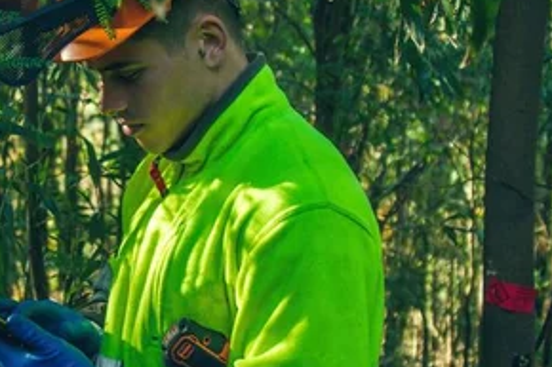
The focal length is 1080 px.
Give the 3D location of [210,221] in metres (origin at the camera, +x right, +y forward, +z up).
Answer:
(-0.12, 1.91, -0.07)

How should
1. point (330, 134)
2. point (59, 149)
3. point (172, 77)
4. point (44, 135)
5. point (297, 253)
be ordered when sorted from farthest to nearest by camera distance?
point (59, 149)
point (330, 134)
point (44, 135)
point (172, 77)
point (297, 253)

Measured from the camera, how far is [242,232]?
1821 millimetres

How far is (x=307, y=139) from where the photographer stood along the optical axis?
196 centimetres

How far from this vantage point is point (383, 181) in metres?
4.87

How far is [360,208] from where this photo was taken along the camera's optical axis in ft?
6.14

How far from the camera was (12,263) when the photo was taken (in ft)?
11.1

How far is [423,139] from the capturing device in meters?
5.07

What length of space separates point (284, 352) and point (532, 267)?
1792 millimetres

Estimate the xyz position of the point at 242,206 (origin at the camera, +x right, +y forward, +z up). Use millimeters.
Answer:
(-57, 1842, -39)

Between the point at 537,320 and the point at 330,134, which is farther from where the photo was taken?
the point at 537,320

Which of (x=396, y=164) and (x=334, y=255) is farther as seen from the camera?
(x=396, y=164)

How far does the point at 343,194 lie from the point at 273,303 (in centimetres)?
24

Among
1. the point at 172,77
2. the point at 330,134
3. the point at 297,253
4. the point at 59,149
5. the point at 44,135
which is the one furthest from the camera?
the point at 59,149

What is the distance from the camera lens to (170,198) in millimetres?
2084

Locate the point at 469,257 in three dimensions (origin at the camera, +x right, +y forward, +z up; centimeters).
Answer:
(104, 602, -40)

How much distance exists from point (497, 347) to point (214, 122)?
5.36 ft

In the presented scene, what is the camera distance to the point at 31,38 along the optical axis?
1.86 metres

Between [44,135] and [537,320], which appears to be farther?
[537,320]

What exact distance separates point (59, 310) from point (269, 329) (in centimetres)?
84

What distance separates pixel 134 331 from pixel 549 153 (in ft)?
12.4

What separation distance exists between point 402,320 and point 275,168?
3.25 meters

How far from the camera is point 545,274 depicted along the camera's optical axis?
5.71 m
